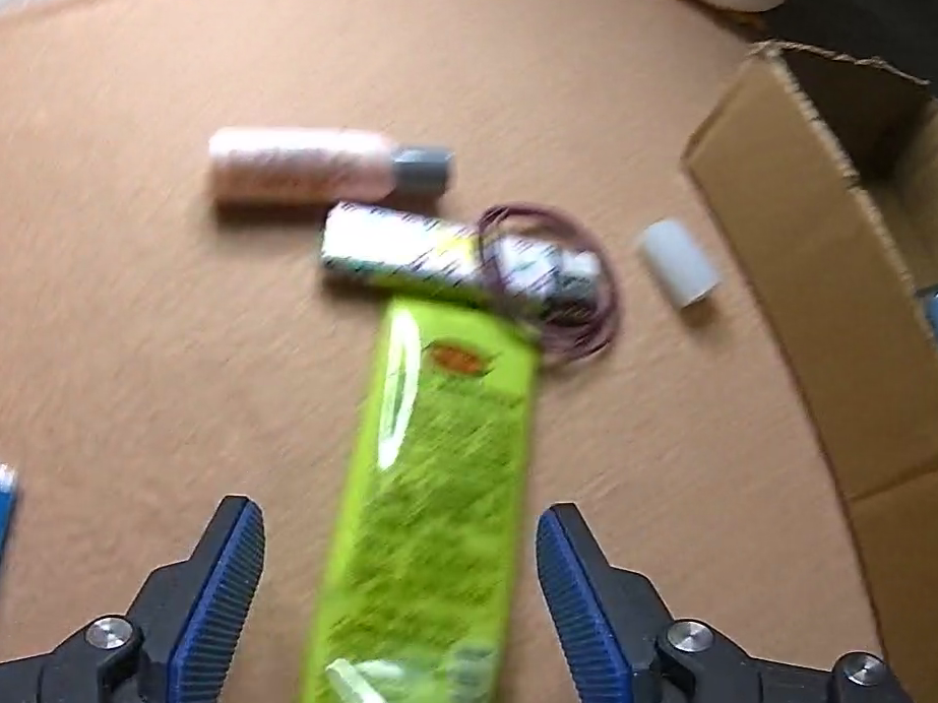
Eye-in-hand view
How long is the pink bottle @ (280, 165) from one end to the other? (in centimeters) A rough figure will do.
My estimate is 7 cm.

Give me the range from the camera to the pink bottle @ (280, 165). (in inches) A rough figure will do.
Maybe 7 in.

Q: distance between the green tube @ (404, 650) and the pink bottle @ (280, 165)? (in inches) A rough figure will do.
My estimate is 5 in.

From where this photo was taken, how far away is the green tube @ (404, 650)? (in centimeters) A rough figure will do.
It's about 12 cm away.

